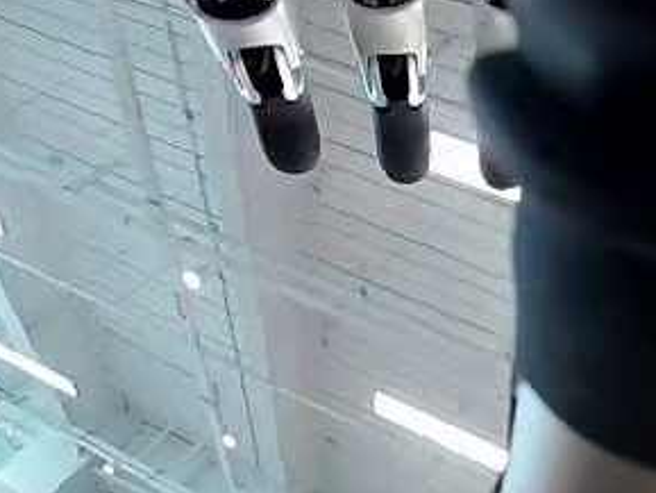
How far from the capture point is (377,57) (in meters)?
0.122

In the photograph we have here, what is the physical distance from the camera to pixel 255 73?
18.0 centimetres

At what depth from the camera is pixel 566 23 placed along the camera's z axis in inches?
2.16

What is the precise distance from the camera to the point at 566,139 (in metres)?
0.055

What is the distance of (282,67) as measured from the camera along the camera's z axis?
18.1 centimetres

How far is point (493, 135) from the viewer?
0.062 metres
